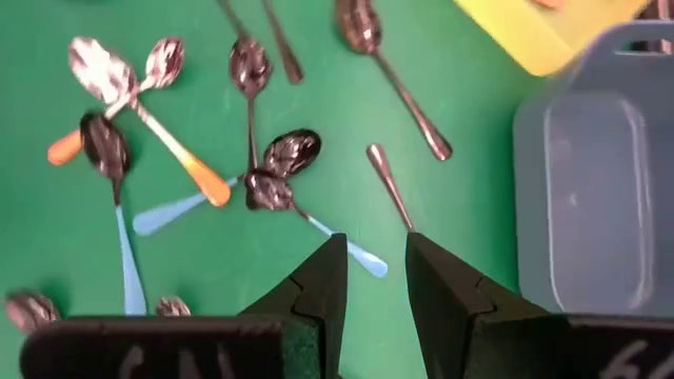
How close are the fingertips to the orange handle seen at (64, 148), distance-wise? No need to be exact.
Roughly 36 centimeters.
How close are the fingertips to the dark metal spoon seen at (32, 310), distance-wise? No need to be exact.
Roughly 36 centimeters.
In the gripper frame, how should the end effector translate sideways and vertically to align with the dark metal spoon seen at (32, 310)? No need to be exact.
Left by 29 centimeters, down by 15 centimeters.
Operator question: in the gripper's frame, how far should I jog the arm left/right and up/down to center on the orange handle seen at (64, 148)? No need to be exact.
Left by 28 centimeters, down by 2 centimeters.
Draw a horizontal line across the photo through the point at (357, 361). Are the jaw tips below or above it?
Above.
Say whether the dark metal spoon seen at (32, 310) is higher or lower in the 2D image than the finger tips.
Lower.
